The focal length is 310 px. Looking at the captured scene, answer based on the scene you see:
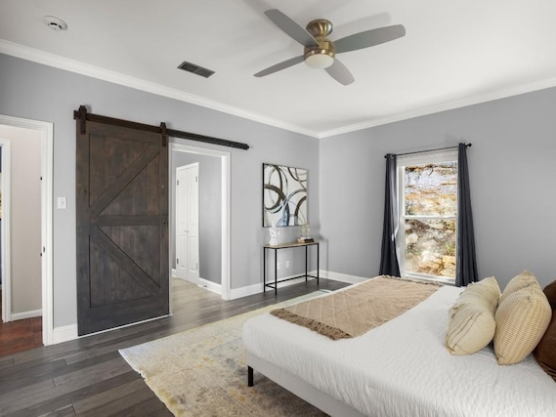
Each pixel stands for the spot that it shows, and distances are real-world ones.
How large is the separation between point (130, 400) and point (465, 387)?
2.06 m

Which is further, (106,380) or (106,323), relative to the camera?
(106,323)

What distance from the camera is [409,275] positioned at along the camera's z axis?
4.64 m

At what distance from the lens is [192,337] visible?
3101 millimetres

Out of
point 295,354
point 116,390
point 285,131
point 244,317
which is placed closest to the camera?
point 295,354

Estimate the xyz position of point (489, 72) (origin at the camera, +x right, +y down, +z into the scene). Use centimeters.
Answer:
(224, -144, 322)

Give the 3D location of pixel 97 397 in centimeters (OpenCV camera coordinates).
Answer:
(-125, 131, 216)

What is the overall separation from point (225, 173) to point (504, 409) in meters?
3.90

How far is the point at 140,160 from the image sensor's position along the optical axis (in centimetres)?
355

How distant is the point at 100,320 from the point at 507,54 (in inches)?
190

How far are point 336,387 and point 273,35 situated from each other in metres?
2.60

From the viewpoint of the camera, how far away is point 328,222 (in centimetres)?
565

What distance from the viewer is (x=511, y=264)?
145 inches

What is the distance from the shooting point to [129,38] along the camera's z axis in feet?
8.81

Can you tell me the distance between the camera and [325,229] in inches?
225

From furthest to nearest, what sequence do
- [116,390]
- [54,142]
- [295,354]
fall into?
[54,142]
[116,390]
[295,354]

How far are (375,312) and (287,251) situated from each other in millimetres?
3176

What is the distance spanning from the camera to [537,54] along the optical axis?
2.84 m

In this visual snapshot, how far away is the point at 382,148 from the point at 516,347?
3.85m

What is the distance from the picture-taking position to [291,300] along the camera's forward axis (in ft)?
14.2

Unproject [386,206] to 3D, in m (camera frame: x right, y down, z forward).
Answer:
(1.66, -0.03, 4.67)

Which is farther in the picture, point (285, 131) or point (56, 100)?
point (285, 131)

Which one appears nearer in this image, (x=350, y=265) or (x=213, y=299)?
(x=213, y=299)
